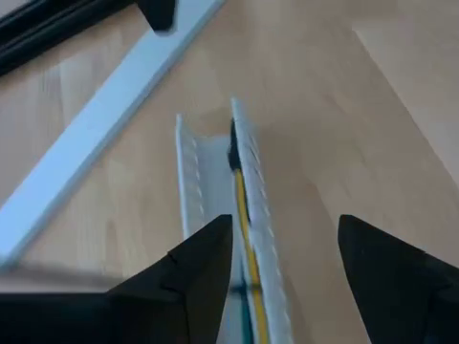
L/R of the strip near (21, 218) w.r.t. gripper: Left.
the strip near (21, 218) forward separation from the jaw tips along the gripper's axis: 16.2 cm.
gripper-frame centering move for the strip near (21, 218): Left 24.0 cm and down 8.3 cm.
